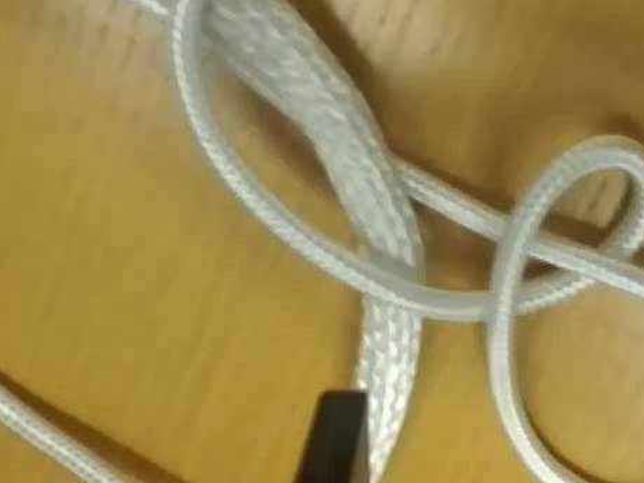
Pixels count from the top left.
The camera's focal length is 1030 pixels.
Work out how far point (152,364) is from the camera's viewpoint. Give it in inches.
10in
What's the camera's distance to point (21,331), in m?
0.25m
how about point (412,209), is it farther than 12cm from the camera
yes
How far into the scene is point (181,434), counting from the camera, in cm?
25cm
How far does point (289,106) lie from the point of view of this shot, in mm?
213mm
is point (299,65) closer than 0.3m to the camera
yes
